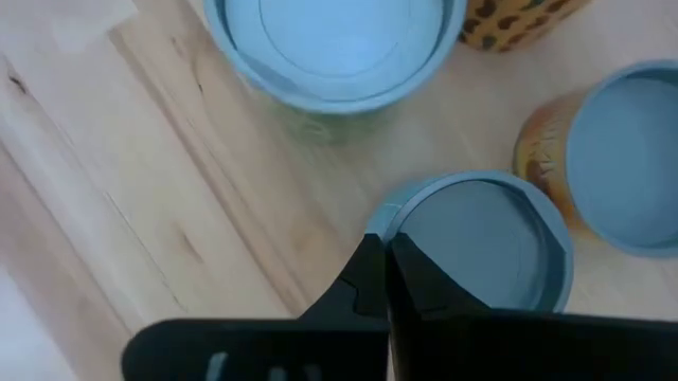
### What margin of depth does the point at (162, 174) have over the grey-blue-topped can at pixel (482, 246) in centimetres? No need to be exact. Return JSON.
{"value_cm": 6}

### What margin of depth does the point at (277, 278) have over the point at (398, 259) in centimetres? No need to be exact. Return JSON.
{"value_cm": 10}

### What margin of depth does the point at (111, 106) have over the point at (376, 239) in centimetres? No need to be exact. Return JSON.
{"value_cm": 8}

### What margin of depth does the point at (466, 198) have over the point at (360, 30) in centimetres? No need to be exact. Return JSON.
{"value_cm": 3}

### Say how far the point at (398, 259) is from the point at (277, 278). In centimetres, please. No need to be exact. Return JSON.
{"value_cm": 11}

